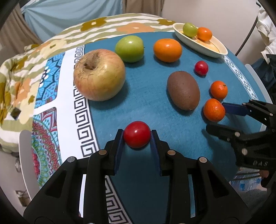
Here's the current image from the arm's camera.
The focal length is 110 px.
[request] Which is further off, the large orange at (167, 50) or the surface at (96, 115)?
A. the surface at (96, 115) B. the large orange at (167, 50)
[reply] B
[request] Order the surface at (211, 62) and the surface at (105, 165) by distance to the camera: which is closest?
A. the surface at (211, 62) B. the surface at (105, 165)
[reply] B
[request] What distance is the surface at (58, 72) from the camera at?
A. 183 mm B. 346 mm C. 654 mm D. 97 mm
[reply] A
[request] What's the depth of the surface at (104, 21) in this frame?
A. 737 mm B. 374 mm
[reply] A
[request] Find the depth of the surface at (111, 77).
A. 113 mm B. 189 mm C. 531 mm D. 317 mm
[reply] A
